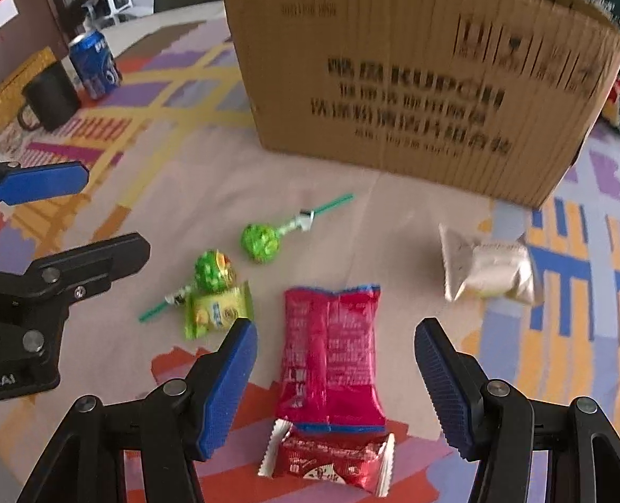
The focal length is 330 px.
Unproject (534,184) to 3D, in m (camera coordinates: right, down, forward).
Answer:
(0.150, -0.044, 0.179)

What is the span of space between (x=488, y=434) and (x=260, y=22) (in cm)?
21.4

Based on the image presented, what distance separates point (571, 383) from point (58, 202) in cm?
47.7

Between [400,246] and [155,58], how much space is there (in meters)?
0.518

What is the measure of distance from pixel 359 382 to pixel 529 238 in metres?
0.153

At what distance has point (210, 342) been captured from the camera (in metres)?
0.185

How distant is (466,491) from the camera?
122 mm

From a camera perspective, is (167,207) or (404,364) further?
(167,207)

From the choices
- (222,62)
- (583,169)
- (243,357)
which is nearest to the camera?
(243,357)

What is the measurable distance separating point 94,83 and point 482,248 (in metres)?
0.532

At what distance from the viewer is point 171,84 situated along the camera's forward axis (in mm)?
366

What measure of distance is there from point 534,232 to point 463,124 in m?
0.097

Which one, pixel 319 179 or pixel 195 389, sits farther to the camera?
pixel 319 179

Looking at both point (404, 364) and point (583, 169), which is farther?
point (583, 169)

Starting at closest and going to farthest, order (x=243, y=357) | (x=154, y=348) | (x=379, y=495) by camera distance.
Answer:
1. (x=243, y=357)
2. (x=379, y=495)
3. (x=154, y=348)

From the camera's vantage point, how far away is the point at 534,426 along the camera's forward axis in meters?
0.060

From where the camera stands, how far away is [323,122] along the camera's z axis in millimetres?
211

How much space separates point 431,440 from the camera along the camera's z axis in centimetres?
14.1

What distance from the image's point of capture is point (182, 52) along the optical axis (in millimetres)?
428

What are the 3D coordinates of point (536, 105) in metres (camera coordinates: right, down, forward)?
(0.121, -0.078, 0.131)

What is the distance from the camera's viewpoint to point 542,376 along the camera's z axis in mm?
145

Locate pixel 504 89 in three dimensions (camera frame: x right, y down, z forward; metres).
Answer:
(0.102, -0.086, 0.134)

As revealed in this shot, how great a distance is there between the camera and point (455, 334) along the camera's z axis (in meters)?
0.169
